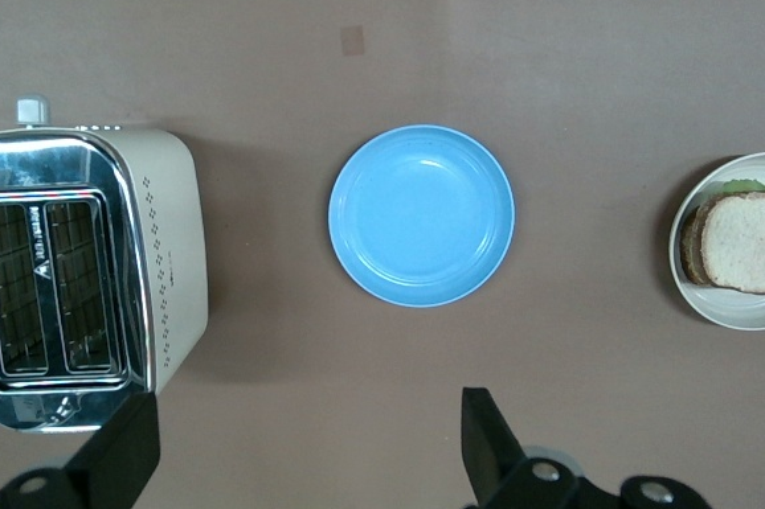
If this photo were printed across a two-page spread, which page would the toaster be on, right or left?

left

For a grab at the centre of this view, which way would the grab be too far relative to the toaster, left or right?

right

